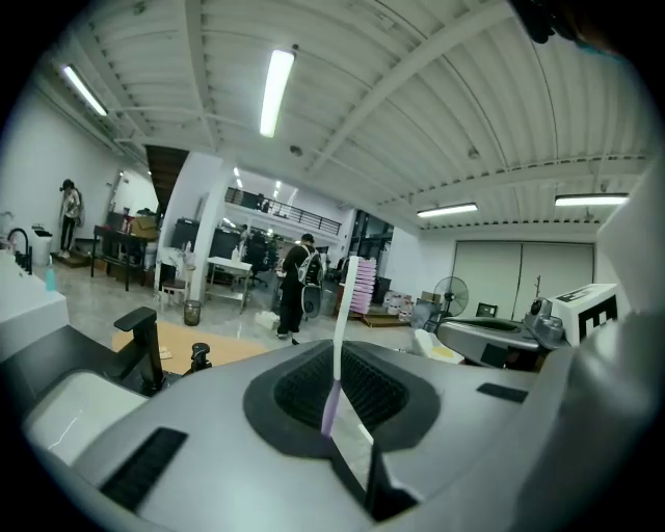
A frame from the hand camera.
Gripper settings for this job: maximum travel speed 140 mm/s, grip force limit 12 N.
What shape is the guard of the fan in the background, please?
Round
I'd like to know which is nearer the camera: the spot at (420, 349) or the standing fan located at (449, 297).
spot at (420, 349)
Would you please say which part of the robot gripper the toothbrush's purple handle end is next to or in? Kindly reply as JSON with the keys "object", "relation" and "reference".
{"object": "toothbrush", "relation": "in", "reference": "gripper jaws"}
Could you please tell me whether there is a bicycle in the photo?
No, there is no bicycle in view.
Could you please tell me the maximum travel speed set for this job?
140 mm/s
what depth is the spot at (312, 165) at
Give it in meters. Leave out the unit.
2.67
